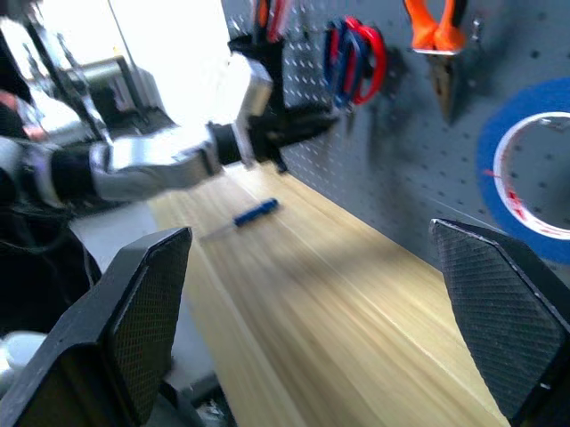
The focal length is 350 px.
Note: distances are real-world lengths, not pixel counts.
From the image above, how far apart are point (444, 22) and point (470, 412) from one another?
0.310 metres

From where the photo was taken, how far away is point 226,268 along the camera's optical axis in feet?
1.690

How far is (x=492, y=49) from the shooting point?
26.4cm

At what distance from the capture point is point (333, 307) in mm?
414

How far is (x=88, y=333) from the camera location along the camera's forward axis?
0.058 m

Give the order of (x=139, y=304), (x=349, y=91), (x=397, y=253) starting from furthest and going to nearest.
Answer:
1. (x=397, y=253)
2. (x=349, y=91)
3. (x=139, y=304)

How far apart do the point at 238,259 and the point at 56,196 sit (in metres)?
0.252

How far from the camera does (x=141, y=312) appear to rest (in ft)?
0.223

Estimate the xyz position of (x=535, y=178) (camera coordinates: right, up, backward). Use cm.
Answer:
(20.2, 2.8, -27.7)

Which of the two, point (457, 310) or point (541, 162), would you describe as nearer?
point (457, 310)

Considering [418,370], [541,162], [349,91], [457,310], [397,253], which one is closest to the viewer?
[457,310]

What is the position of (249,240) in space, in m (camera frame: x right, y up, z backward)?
(-0.050, -0.044, -0.567)

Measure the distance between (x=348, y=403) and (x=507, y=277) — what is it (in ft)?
0.961

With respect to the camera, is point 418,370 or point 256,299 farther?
point 256,299

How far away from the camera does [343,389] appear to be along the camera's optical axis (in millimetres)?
327

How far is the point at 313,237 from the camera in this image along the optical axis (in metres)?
0.538

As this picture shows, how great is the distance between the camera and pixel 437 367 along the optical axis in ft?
1.069

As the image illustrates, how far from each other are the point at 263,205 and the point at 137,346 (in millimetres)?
574

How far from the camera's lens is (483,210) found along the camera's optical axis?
13.22 inches

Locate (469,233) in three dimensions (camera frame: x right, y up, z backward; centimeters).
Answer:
(4.5, -0.5, -8.3)

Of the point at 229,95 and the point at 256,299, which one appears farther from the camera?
the point at 256,299

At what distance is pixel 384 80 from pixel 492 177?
0.151 meters

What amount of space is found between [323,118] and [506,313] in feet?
1.197
